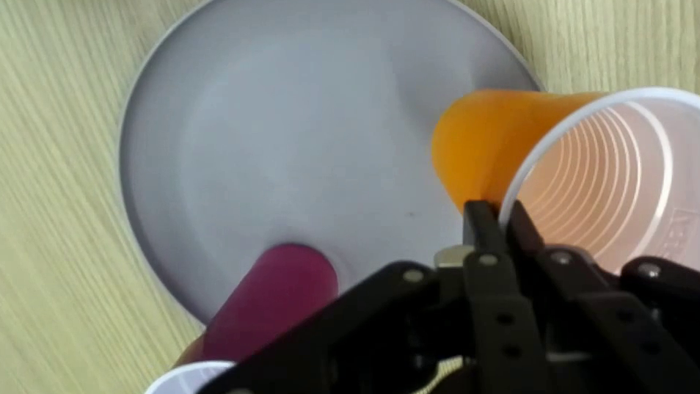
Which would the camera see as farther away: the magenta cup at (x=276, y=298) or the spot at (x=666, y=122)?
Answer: magenta cup at (x=276, y=298)
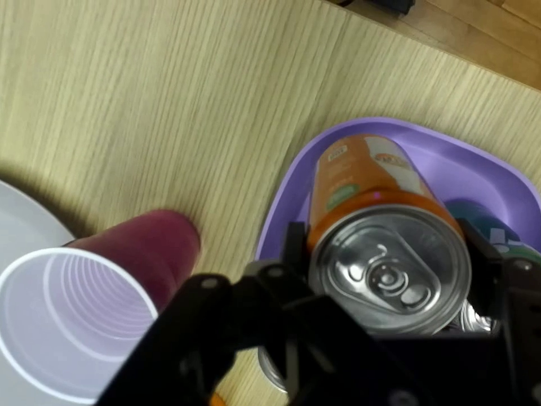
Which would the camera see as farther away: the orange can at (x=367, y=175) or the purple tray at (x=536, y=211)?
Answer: purple tray
